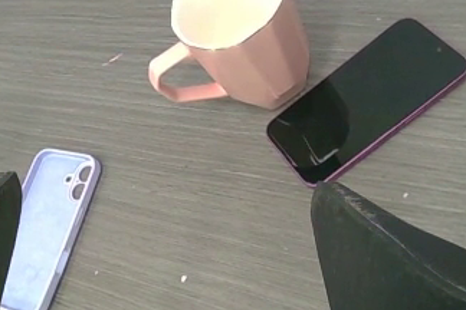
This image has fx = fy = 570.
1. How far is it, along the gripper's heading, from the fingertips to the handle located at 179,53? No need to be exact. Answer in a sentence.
Along the gripper's pointing direction, the handle located at 179,53 lies ahead of the fingertips by 21 cm.
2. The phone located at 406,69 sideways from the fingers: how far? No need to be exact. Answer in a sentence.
With respect to the gripper tips, the lateral displacement of the phone located at 406,69 is 17 cm right.
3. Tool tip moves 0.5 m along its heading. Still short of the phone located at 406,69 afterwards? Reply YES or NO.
NO
